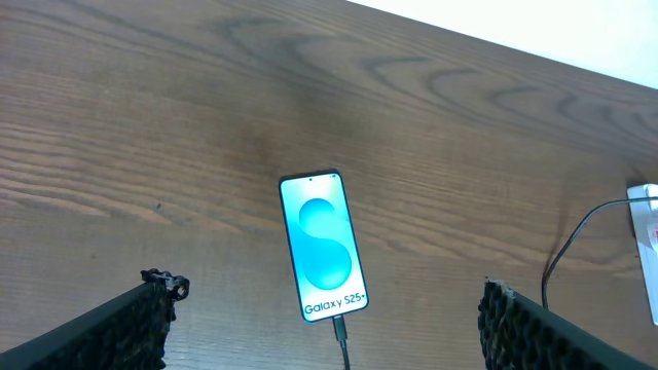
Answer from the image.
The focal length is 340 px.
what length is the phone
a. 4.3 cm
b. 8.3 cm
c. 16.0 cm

c. 16.0 cm

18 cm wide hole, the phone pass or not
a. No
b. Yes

b. Yes

